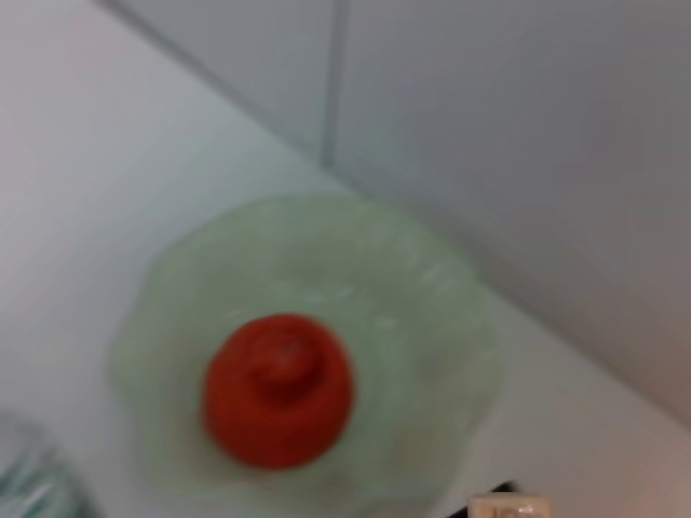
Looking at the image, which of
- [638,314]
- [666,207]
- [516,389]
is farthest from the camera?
[516,389]

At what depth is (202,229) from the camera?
1.338 ft

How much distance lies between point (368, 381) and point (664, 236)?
0.621 ft

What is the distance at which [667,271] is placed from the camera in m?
0.34

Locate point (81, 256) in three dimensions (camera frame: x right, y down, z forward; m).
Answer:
(-0.189, -0.003, 0.458)

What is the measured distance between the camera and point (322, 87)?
45.0 cm

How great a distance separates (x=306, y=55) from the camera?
442 millimetres

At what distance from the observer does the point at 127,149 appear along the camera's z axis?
525mm

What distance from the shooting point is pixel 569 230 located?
1.201 feet

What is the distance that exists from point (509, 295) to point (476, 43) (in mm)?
176

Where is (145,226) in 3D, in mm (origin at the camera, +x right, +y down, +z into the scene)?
(-152, -25, 479)

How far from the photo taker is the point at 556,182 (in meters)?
0.35

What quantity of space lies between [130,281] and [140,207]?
68 millimetres

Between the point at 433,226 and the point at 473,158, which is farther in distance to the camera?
the point at 433,226

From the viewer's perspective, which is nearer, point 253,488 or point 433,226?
point 253,488

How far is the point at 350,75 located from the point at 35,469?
0.30 meters

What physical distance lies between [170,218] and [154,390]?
0.14 m

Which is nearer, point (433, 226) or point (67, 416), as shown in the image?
point (67, 416)

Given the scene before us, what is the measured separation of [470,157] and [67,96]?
363 mm

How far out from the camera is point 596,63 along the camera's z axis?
29.5cm

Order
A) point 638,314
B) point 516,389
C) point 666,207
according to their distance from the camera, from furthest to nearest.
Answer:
point 516,389 → point 638,314 → point 666,207

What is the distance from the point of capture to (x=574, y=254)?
0.37 meters

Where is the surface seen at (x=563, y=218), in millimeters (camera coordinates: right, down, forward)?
(116, -23, 364)
